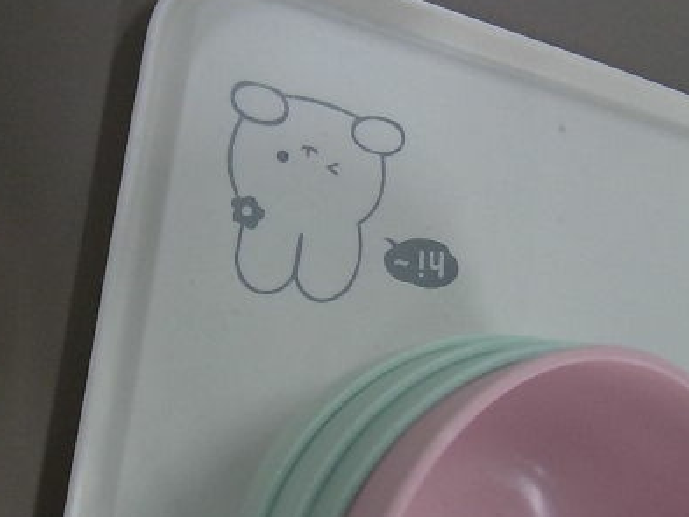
Q1. Quick sanity check: the point at (386, 503) more than 220 mm out from the camera? (Y/N)
A1. N

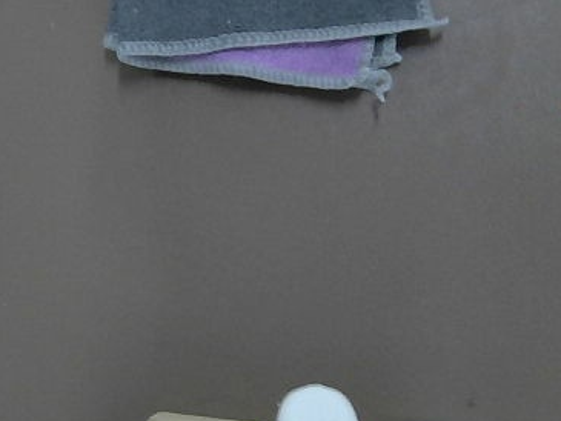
Q2. Quick sanity check: the point at (532, 80) more than 500 mm out from the camera? (Y/N)
A2. N

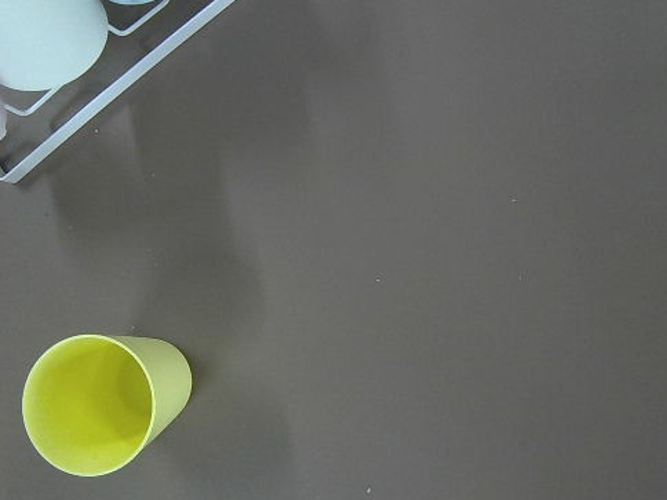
Q3. Quick sanity check: the yellow cup at (101, 404) more than 600 mm out from the camera? (Y/N)
A3. N

